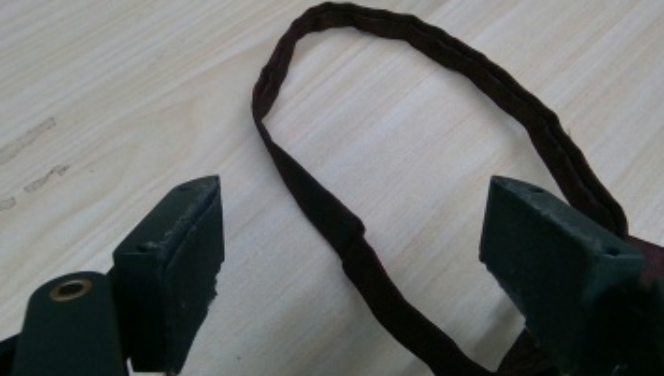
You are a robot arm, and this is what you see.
In the depth comparison of the spot at pixel column 298, row 103 and the spot at pixel column 245, row 307, the closer one is the spot at pixel column 245, row 307.
From the viewpoint of this photo, the spot at pixel column 264, row 128 is 16.4 cm away.
The spot at pixel column 461, row 90 appears at a camera distance of 17.5 cm.
As for the spot at pixel column 36, row 75 and the spot at pixel column 490, row 320, the farther away is the spot at pixel column 36, row 75.
Relative to the camera, the spot at pixel column 317, row 281 sits at a depth of 14.1 cm.
A string stretched from the spot at pixel column 490, row 320 to the spot at pixel column 36, row 75 would measure 22.0 cm.
The distance separating the spot at pixel column 317, row 281 and the spot at pixel column 245, row 307 is roughly 2.6 cm.
